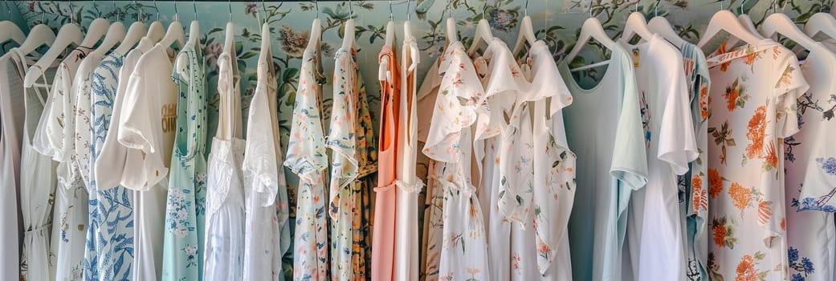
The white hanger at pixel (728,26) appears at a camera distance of 4 ft.
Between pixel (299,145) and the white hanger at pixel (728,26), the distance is 3 ft.
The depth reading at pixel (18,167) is 4 ft.
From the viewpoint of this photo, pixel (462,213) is 4 ft away.
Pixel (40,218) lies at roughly 4 ft from the camera.
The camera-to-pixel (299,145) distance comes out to 4 ft.
